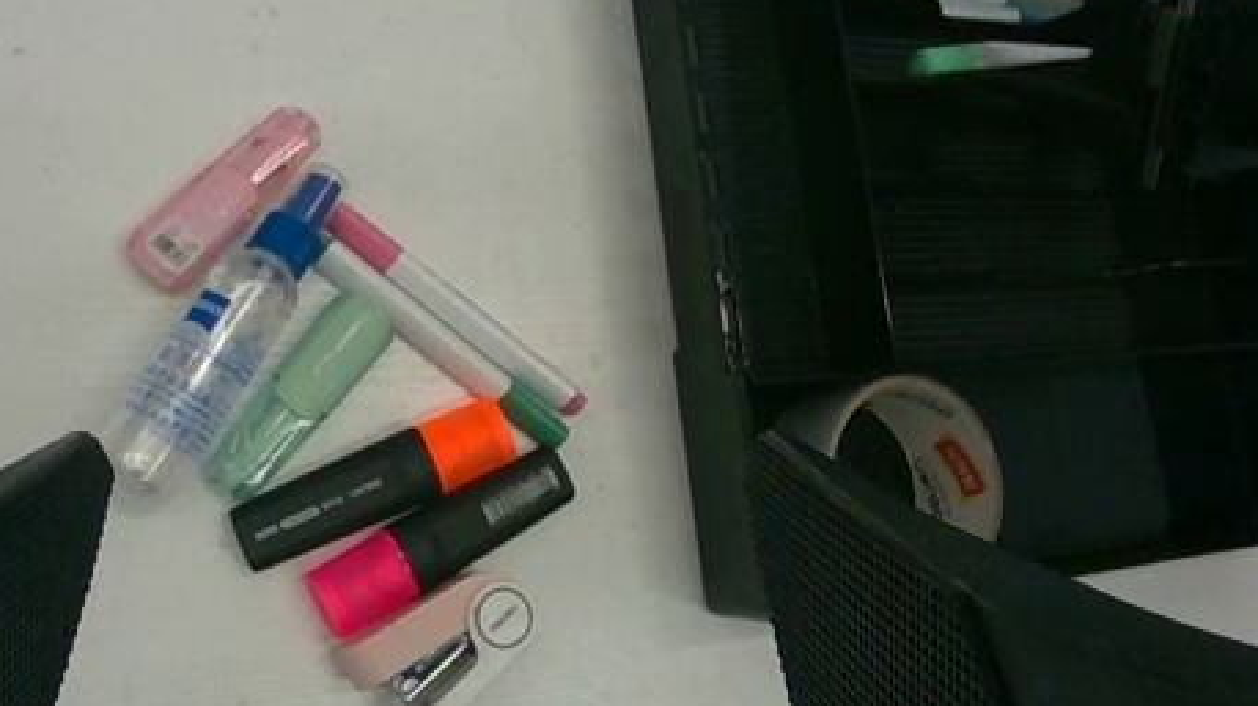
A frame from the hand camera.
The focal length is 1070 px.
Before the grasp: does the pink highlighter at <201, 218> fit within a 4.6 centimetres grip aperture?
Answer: Yep.
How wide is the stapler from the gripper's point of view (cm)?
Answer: Around 3.7 centimetres.
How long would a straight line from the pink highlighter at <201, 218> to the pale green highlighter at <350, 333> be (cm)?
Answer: Around 6.6 centimetres.
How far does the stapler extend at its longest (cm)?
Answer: Around 5.7 centimetres.
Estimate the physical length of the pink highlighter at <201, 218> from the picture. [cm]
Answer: Around 8.4 centimetres.
